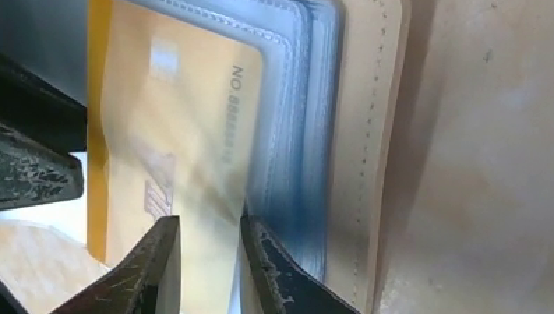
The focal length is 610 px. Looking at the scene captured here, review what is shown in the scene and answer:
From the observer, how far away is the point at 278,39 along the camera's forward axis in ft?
0.41

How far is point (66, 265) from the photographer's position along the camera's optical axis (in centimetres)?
22.7

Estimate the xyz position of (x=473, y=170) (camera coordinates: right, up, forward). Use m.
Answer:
(0.038, -0.003, 0.121)

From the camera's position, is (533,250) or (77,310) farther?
(533,250)

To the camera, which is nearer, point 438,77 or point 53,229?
point 438,77

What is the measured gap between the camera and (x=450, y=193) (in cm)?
12.5

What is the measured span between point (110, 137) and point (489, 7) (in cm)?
10.3

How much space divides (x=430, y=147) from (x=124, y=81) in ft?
0.26

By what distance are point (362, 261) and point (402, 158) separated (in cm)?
2.5

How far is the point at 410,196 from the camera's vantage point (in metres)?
0.13

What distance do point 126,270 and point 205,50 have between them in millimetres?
57

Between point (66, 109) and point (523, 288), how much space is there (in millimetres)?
124

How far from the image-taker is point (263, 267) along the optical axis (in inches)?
4.18

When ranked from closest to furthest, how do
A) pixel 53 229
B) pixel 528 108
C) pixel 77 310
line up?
pixel 77 310
pixel 528 108
pixel 53 229

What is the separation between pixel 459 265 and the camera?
129 millimetres

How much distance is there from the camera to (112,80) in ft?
0.52

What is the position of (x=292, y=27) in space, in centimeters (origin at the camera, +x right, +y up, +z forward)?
(0.3, 2.6, 12.3)

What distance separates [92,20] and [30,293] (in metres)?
0.15

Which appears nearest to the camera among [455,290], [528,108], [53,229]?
[528,108]

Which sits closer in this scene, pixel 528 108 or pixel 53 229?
pixel 528 108

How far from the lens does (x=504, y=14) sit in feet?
0.36

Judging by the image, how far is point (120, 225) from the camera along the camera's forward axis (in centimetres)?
17.6

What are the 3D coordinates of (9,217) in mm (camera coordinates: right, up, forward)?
(-111, -25, 241)
